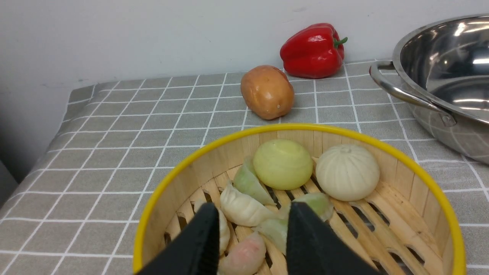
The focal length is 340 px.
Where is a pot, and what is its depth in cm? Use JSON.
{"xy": [440, 55], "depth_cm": 43.7}
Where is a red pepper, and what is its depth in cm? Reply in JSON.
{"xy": [313, 50], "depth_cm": 47.6}
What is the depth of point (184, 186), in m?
0.315
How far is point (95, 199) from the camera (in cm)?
36.4
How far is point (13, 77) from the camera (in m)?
0.605
